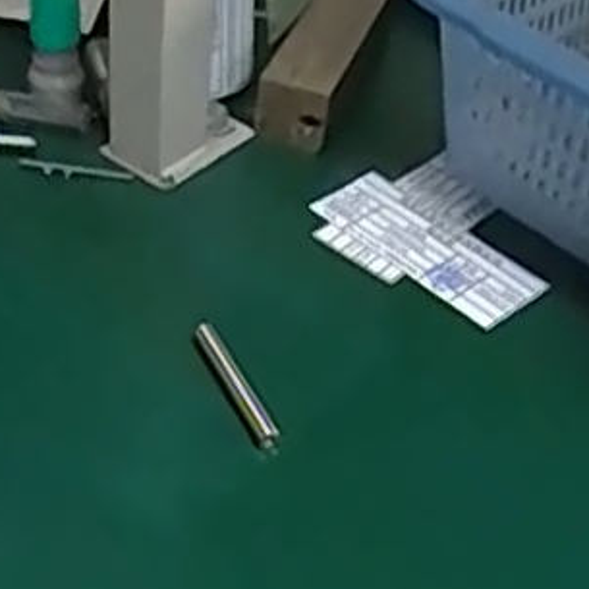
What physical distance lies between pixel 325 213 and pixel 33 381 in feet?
0.49

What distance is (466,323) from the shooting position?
1.593 feet

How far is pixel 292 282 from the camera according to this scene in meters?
0.49

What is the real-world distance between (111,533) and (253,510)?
0.159ft

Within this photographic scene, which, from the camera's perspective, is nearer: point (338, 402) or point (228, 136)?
point (338, 402)

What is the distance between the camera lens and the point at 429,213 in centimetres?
53.6

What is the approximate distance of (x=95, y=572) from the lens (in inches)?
15.21

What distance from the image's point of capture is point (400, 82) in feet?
2.00

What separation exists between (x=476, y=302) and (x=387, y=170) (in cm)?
8.8

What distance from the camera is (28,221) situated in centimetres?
50.4

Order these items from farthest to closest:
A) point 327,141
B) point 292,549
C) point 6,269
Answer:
1. point 327,141
2. point 6,269
3. point 292,549

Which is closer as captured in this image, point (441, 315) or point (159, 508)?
point (159, 508)

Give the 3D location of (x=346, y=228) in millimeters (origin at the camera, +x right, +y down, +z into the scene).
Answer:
(21, -27, 519)

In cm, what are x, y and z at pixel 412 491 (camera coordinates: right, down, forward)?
(4.0, 6.7, 42.6)

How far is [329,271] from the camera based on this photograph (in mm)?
503

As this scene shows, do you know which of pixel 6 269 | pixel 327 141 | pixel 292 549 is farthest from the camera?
pixel 327 141

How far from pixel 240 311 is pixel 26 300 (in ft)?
0.26

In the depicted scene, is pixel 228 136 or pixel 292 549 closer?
pixel 292 549

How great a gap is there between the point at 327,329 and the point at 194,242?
0.231 ft

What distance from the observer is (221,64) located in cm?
55.5

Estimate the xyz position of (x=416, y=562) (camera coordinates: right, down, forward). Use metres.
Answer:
(0.040, 0.088, 0.409)

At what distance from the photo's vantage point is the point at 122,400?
0.44 metres

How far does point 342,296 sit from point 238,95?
0.13m
